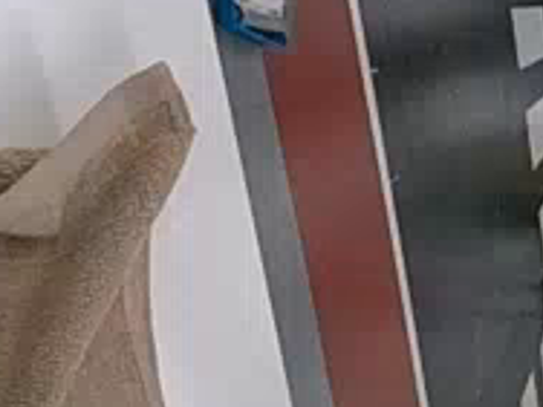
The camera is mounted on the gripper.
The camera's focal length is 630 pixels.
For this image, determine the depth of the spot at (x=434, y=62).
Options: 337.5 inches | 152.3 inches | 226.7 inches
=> 152.3 inches
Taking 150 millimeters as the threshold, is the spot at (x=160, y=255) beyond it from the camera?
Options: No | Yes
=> Yes
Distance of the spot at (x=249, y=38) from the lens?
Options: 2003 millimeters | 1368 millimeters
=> 2003 millimeters
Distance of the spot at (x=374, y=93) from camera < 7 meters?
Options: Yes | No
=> Yes
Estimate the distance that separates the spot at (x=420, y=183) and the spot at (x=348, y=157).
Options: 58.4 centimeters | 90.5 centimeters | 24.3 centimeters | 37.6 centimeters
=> 90.5 centimeters
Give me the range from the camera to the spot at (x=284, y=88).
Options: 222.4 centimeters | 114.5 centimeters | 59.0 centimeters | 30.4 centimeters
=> 222.4 centimeters
